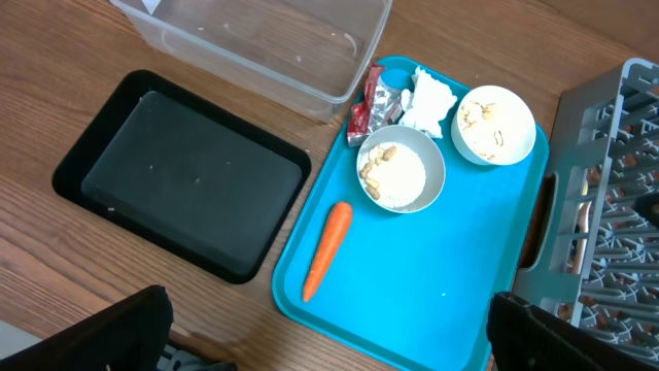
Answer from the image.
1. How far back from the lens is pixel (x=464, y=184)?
About 19.4 inches.
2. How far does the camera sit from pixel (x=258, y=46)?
About 19.7 inches.
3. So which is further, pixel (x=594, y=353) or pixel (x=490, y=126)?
Pixel (x=490, y=126).
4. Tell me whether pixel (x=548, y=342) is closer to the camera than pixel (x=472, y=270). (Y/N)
Y.
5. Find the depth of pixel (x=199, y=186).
About 17.5 inches.
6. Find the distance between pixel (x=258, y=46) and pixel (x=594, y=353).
About 20.6 inches.
